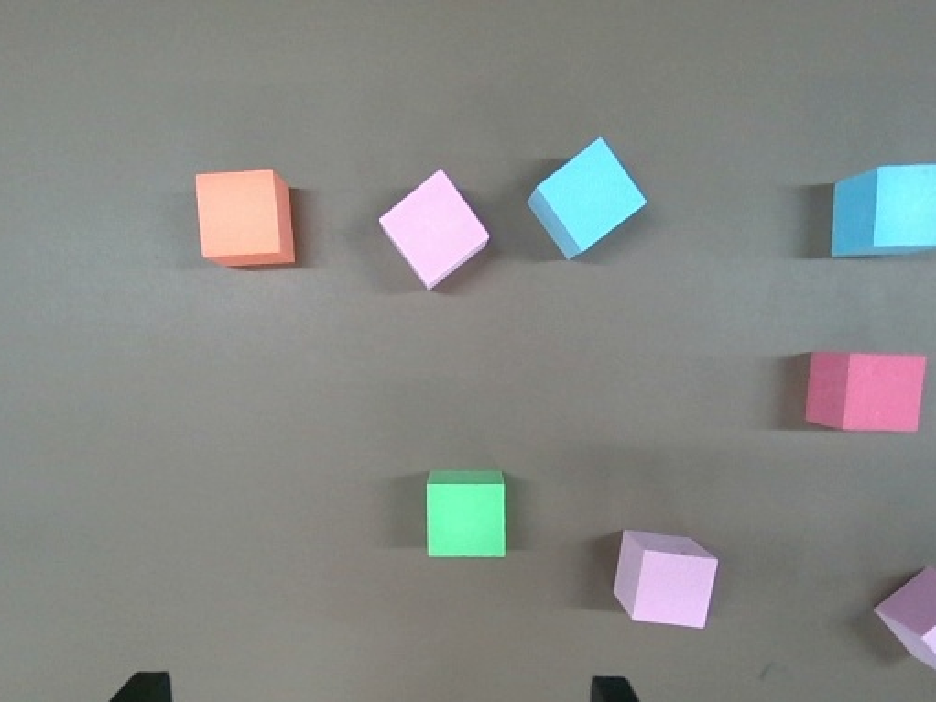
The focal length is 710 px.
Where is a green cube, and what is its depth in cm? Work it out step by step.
Position in the image: (466, 499)
Edges: (427, 514), (504, 514)
Apparent size = 504 - 427 = 77 px
Real size ≈ 6.1 cm
Distance = focal length * real size / apparent size = 710 * 6.1 / 77 = 56.2 cm
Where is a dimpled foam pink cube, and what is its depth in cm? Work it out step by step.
Position in the image: (665, 572)
Edges: (615, 573), (711, 585)
Apparent size = sqrt((711 - 615)^2 + (585 - 573)^2) = 97 px
Real size ≈ 8.1 cm
Distance = focal length * real size / apparent size = 710 * 8.1 / 97 = 59.3 cm
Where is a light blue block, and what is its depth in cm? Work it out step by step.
Position in the image: (892, 209)
Edges: (896, 165), (896, 253)
Apparent size = 253 - 165 = 88 px
Real size ≈ 6.4 cm
Distance = focal length * real size / apparent size = 710 * 6.4 / 88 = 51.6 cm
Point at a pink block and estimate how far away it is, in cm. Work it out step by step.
Position in the image: (433, 228)
Edges: (409, 195), (461, 264)
Apparent size = sqrt((461 - 409)^2 + (264 - 195)^2) = 86 px
Real size ≈ 6.4 cm
Distance = focal length * real size / apparent size = 710 * 6.4 / 86 = 52.8 cm
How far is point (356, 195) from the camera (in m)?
0.592
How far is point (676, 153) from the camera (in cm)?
58.5
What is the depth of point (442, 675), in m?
0.651
